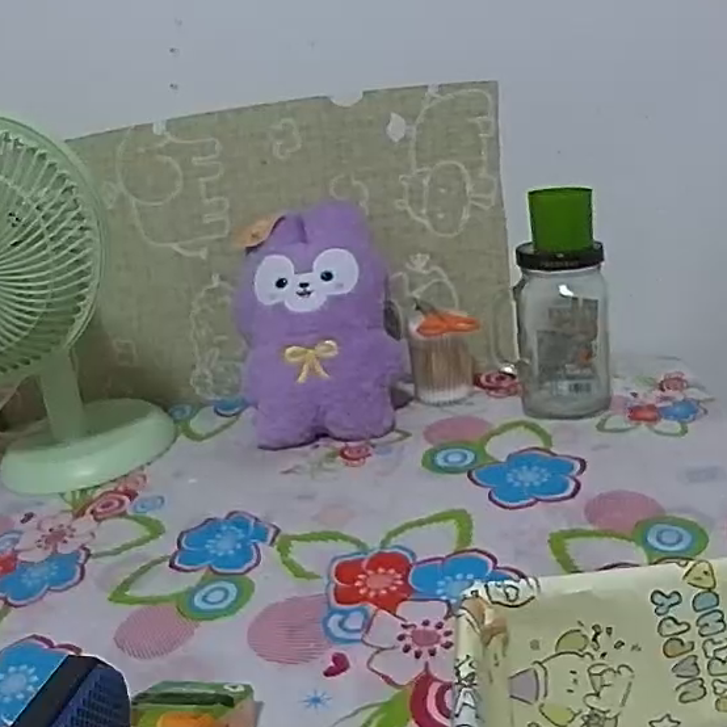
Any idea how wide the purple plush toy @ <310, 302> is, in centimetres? Approx. 12.4 cm.
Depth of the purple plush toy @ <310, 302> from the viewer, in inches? Approx. 26.1 in.
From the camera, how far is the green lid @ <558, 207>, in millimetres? Approx. 617 mm.
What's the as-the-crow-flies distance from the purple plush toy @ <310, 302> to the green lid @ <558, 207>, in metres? Approx. 0.219 m.
